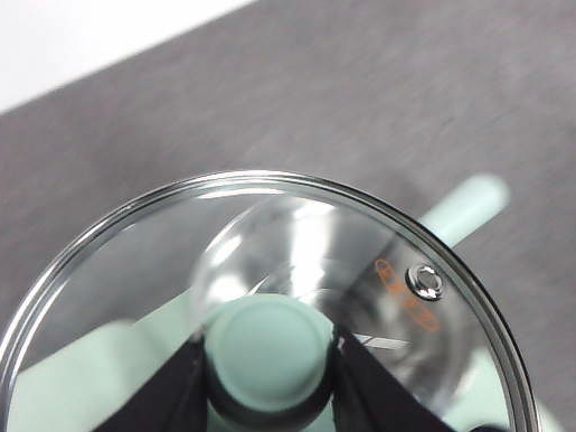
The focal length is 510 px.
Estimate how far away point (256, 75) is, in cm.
56.7
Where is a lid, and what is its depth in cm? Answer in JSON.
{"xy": [246, 260], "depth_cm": 18.2}
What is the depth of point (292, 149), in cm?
51.4
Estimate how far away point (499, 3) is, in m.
0.630
